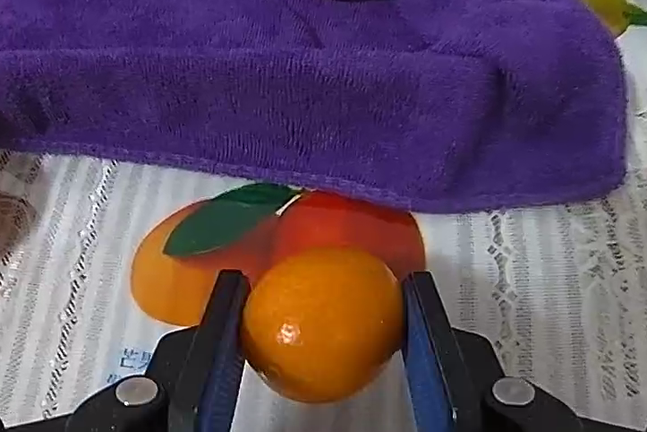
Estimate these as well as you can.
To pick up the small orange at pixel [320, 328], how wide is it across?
About 0.029 m, judging by the image.
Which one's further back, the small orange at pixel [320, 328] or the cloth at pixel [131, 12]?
The cloth is further away.
